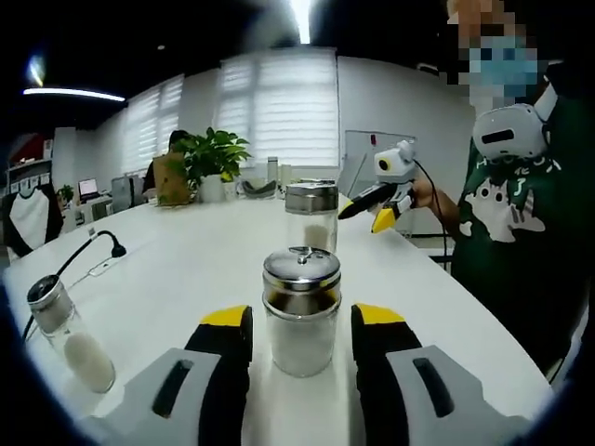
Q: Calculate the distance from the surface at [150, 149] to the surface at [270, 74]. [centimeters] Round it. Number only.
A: 227
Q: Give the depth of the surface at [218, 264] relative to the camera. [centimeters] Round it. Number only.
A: 28
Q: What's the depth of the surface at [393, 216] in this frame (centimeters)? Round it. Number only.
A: 29
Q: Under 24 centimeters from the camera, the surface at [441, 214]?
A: Nope.
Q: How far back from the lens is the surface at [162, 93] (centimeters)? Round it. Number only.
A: 211
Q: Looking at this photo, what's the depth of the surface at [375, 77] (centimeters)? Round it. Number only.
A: 199
